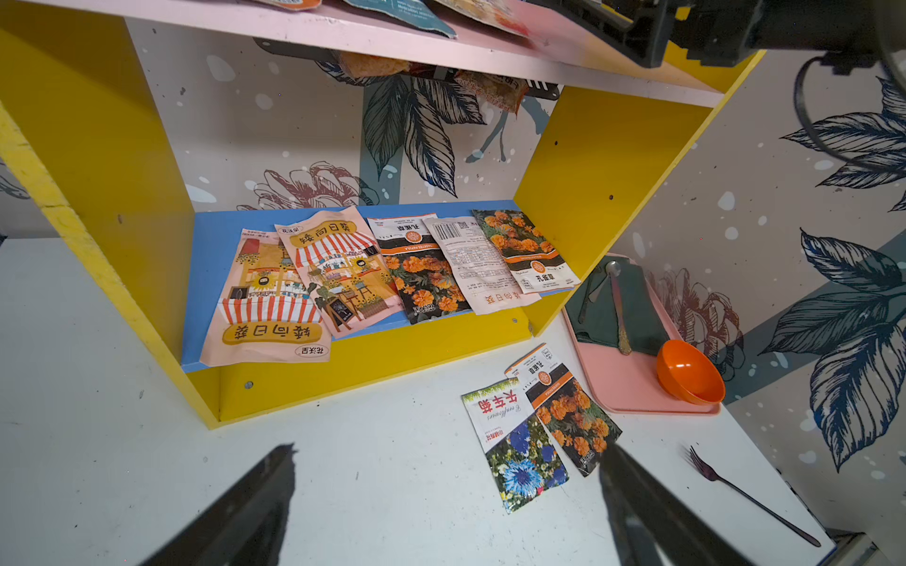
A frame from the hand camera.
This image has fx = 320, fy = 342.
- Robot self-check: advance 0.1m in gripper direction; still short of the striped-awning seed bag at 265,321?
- Yes.
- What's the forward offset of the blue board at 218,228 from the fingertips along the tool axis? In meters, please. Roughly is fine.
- 0.30m.
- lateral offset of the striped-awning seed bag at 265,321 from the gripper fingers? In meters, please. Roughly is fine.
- Left: 0.18m.
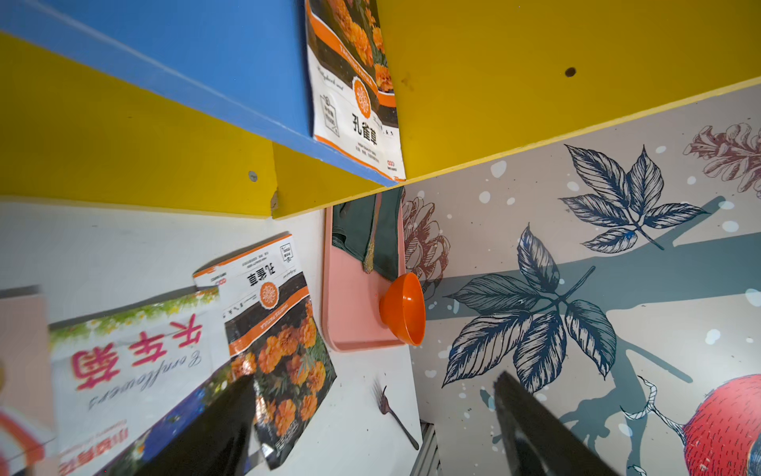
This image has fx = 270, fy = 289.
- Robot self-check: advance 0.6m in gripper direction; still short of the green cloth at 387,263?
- No.
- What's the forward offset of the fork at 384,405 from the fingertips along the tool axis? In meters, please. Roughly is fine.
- 0.20m.
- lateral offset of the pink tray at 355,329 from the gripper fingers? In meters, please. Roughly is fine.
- Left: 0.03m.
